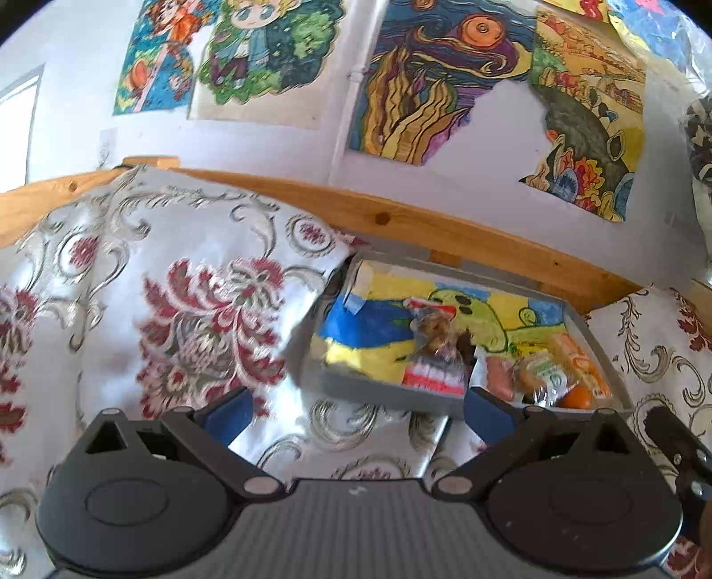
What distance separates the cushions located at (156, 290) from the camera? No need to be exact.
The camera is 26 cm from the cushions located at (156, 290).
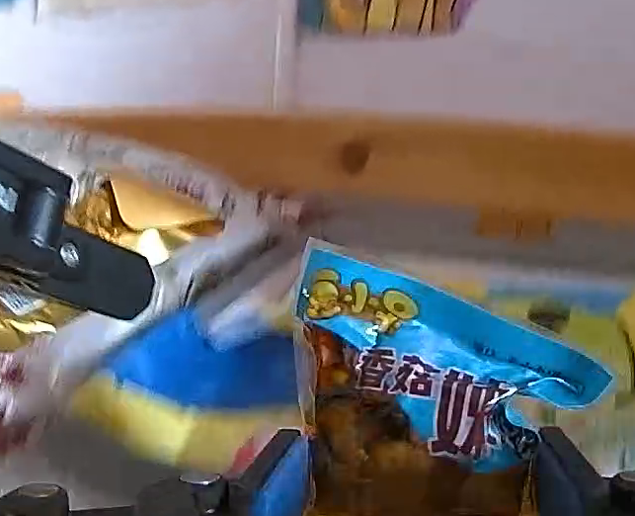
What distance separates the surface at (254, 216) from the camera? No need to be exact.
The camera is 46 cm from the surface at (254, 216).
